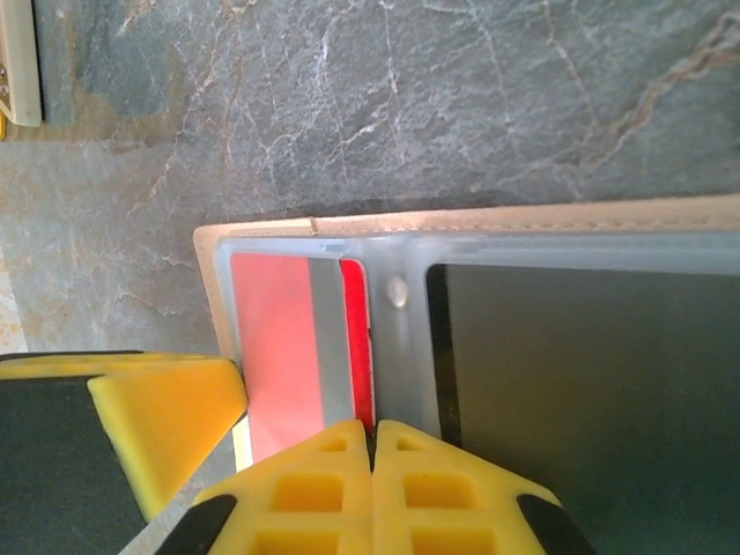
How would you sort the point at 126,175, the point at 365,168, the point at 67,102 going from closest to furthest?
the point at 365,168
the point at 126,175
the point at 67,102

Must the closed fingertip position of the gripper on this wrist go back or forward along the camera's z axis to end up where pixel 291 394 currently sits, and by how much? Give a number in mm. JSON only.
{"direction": "forward", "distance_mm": 27}

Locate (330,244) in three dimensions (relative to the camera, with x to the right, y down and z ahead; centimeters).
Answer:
(-1.0, -0.6, 9.9)

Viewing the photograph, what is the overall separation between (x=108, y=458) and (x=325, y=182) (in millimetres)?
78

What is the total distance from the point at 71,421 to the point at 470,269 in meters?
0.090

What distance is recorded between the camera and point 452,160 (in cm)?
7.8

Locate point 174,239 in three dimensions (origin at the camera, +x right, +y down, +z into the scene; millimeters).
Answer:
(-71, -12, 160)

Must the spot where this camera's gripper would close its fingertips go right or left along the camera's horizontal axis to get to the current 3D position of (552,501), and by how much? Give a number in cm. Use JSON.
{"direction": "right", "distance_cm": 2.4}

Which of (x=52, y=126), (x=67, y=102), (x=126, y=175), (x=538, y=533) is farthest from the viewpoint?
(x=52, y=126)

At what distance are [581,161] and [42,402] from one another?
113 mm

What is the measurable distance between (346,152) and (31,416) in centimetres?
8.6

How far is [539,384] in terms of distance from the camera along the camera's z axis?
2.86 inches

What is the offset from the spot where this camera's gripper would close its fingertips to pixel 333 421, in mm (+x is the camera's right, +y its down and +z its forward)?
(-10, 1, 17)

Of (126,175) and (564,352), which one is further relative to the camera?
(126,175)

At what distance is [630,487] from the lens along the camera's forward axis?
0.067 m

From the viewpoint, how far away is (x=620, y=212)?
6.2 cm

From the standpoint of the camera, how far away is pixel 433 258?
0.268 ft

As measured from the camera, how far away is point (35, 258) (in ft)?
1.069

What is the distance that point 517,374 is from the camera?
0.245ft

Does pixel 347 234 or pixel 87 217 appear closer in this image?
pixel 347 234

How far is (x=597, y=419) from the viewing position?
0.068 metres

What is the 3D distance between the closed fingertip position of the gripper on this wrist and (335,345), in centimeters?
2.3

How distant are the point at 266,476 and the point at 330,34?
82 millimetres

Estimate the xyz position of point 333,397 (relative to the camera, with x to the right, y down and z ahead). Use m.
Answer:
(-0.010, 0.030, 0.108)

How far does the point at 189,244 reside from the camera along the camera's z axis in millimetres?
152

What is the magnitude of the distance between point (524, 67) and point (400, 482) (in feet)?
0.210

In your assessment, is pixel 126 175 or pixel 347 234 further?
pixel 126 175
